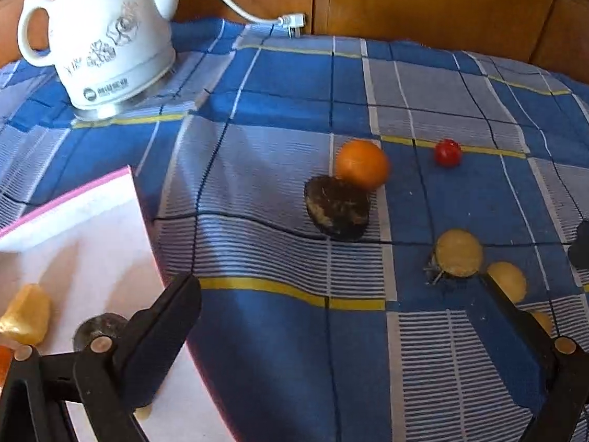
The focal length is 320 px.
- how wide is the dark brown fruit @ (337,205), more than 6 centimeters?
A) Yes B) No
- B)
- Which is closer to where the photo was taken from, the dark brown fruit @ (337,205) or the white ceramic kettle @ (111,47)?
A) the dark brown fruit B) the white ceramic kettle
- A)
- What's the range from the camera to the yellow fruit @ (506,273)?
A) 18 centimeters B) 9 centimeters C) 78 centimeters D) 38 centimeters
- A)
